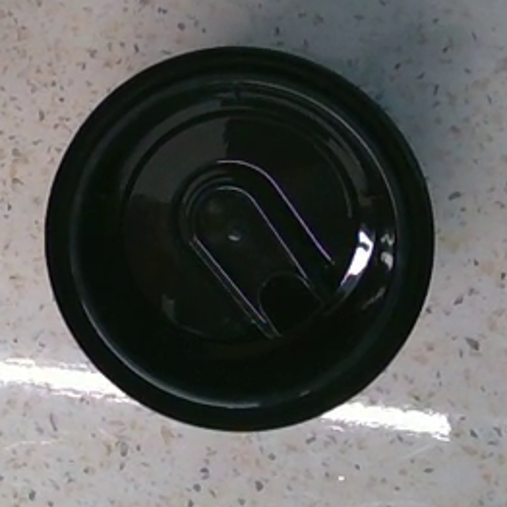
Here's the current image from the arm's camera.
(1) Give me the width of the black lid, please. I need it in millimeters. No need to be exact. Leave out the unit.
Solution: 90
